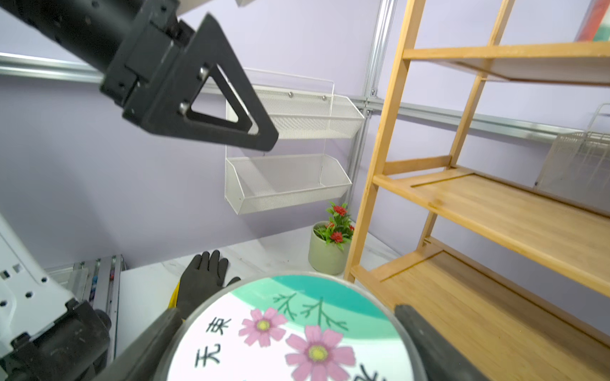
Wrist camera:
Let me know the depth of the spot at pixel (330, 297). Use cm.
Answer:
About 10.1 cm.
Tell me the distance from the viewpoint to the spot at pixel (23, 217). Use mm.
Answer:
About 429 mm.
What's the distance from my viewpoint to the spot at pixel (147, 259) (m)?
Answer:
About 0.594 m.
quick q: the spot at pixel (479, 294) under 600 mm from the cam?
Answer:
Yes.
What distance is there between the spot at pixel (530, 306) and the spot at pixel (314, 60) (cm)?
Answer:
About 63.8 cm.
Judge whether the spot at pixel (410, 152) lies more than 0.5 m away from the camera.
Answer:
Yes.
